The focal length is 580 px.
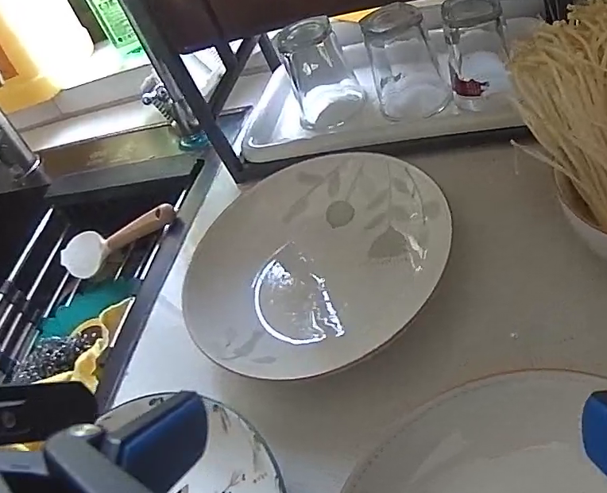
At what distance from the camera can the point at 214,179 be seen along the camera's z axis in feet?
1.756

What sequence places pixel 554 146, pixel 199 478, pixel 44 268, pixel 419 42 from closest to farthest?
pixel 554 146
pixel 199 478
pixel 419 42
pixel 44 268

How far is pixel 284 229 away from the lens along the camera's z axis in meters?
0.436

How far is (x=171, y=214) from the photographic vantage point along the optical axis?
0.513 m

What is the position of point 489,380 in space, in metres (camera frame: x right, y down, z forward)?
(0.088, 0.065, 0.267)

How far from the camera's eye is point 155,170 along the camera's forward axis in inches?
23.24

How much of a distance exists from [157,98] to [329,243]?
29.2 cm

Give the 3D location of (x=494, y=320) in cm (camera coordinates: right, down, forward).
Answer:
(11.1, 4.3, 32.9)

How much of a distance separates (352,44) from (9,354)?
47.8cm

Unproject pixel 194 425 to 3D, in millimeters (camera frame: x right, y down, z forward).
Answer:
(-24, 38, 121)

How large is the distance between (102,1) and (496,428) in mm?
640

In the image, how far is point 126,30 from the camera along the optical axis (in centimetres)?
67.3

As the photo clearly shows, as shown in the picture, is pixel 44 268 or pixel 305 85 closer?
pixel 305 85

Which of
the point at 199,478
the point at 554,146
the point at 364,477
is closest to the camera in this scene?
the point at 364,477

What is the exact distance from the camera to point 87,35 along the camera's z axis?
78.0 centimetres

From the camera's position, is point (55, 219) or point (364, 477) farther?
point (55, 219)

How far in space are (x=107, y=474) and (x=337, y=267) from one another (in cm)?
32.8

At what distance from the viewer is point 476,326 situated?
33.2cm

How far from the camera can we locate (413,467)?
269 mm

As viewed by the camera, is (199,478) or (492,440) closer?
(492,440)

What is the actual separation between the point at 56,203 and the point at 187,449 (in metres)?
0.611

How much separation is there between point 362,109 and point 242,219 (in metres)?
0.158

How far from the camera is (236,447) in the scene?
1.055ft
